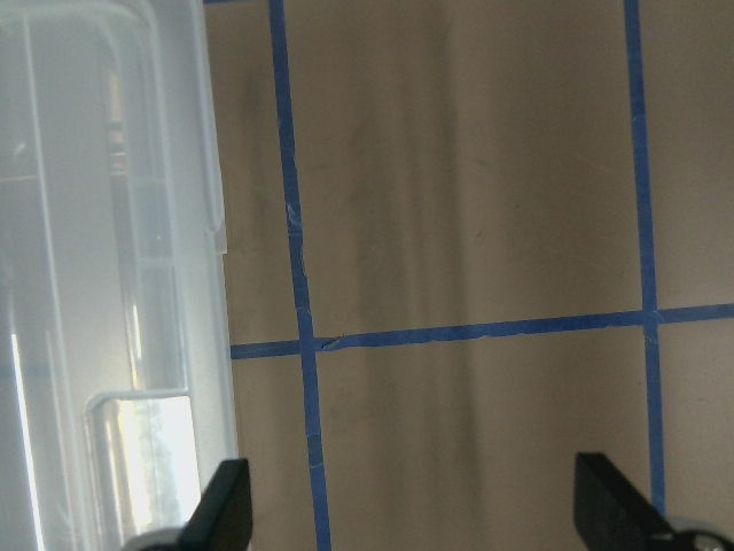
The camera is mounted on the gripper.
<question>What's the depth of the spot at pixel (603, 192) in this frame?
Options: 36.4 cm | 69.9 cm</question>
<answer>36.4 cm</answer>
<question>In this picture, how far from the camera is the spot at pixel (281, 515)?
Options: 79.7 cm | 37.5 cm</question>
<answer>37.5 cm</answer>
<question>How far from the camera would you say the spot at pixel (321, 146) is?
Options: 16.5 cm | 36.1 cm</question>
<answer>36.1 cm</answer>
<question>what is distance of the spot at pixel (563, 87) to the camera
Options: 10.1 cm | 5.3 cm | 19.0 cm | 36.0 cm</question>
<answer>36.0 cm</answer>
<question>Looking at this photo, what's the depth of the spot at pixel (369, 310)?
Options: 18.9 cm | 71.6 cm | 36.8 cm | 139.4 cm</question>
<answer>36.8 cm</answer>
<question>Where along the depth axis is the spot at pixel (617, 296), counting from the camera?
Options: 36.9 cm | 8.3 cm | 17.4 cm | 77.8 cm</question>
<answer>36.9 cm</answer>
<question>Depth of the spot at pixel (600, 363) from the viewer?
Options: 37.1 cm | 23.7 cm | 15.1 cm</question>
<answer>37.1 cm</answer>
